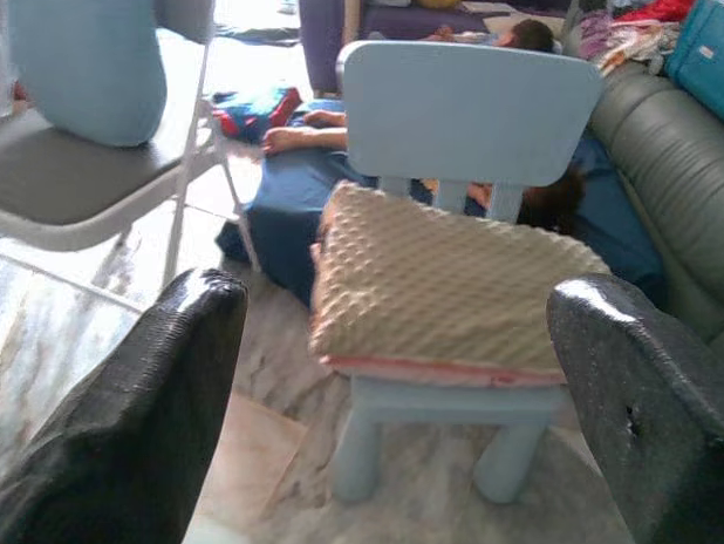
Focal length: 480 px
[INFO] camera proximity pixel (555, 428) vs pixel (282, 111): pixel (555, 428)
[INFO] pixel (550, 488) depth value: 84.0 centimetres
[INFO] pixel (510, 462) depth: 75.0 centimetres
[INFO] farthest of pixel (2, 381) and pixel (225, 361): pixel (2, 381)
